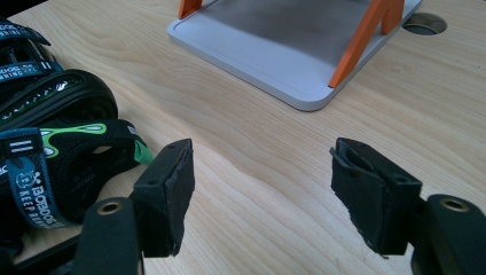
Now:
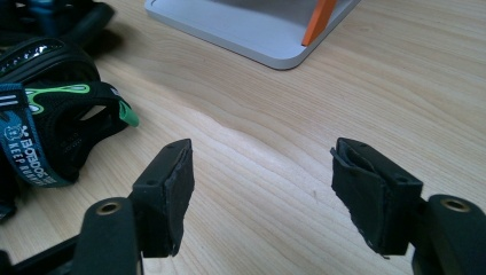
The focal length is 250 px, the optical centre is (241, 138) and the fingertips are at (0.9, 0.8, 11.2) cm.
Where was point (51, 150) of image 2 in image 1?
[62, 196]
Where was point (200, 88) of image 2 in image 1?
[218, 125]
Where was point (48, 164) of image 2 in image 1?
[58, 210]
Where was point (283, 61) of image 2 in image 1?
[309, 103]
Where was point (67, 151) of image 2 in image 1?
[78, 188]
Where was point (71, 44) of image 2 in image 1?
[92, 77]
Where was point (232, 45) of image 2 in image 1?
[255, 80]
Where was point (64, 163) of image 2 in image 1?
[74, 205]
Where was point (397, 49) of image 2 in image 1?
[431, 96]
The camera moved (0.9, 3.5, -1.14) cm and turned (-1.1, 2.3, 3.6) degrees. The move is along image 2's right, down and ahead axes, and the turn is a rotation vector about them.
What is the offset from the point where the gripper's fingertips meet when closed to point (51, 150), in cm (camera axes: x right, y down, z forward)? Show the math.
Same point in image 1: (62, 196)
Lens distortion: small
With the camera's turn undone = (62, 196) rotated by (1.1, -2.3, -3.6) degrees = (51, 204)
Parallax in y = 204 - 150 = 54 px
Pixels from centre = 204 - 138 = 66 px
Depth = (focal length × move down - pixels from centre × move ahead) / parallax = (250 × 3.5 - 66 × (-1.14)) / 54 = (875 - (-75.24)) / 54 = 950.24 / 54 = 17.6 cm
Right of the camera ≈ -13.6 cm
Down from the camera ≈ 0.9 cm
From the fingertips = (right, down, depth) - fingertips = (-13.6, 0.9, 17.6) - (0.9, 0.8, 11.2) = (-14.5, 0.1, 6.4) cm
Between the fingers? no
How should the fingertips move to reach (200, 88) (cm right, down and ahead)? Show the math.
Same point in image 1: (218, 125)
Lens distortion: small
With the camera's turn undone = (218, 125) rotated by (1.1, -2.3, -3.6) degrees = (207, 122)
Parallax in y = 122 - 88 = 34 px
Pixels from centre = 122 - 138 = -16 px
Depth = (focal length × move down - pixels from centre × move ahead) / parallax = (250 × 3.5 - (-16) × (-1.14)) / 34 = (875 - 18.24) / 34 = 856.76 / 34 = 25.2 cm
Right of the camera = (x - centre x) × depth / focal length = (200 - 241) × 25.2 / 250 = -4.1 cm
Down from the camera = (y - centre y) × depth / focal length = (88 - 138) × 25.2 / 250 = -5.0 cm
From the fingertips = (right, down, depth) - fingertips = (-4.1, -5.0, 25.2) - (0.9, 0.8, 11.2) = (-5.0, -5.8, 14.0) cm
Between the fingers? no
